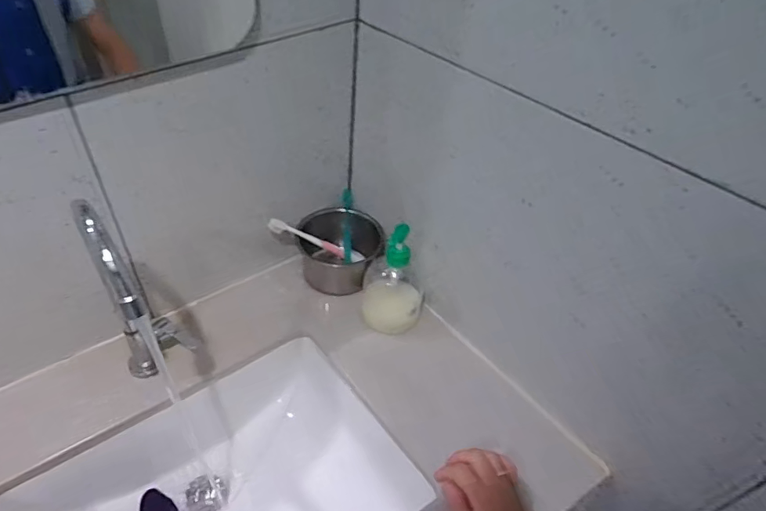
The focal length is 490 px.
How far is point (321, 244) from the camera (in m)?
0.780
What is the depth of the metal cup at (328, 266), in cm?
80.4
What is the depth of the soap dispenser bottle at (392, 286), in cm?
69.7
